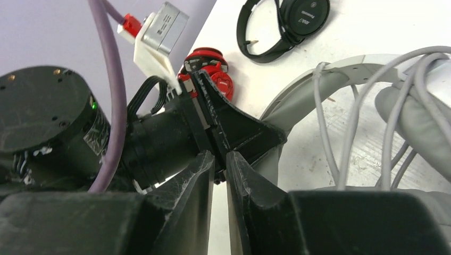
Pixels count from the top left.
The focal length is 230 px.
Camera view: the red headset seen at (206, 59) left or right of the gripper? Confirmed: left.
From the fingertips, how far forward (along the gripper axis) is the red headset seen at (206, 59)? Around 0.285 m to go.
